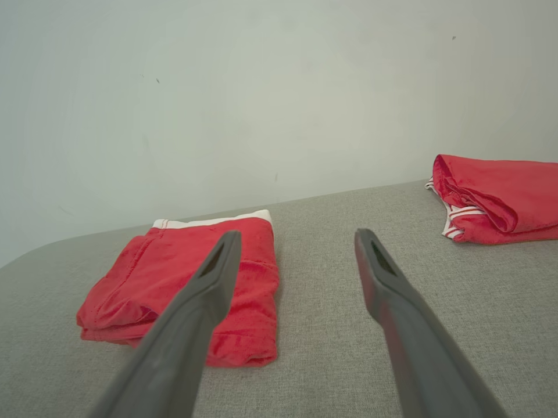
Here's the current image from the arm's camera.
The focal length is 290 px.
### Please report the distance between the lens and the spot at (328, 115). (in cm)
I'd say 58.8 cm.

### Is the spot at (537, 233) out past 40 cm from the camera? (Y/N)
N

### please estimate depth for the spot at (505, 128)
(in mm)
It's roughly 532 mm from the lens.

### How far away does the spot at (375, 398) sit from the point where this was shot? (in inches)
It's about 6.9 in away.

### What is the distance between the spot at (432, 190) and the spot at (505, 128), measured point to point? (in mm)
Approximately 287 mm.

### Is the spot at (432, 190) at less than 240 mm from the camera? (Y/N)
N

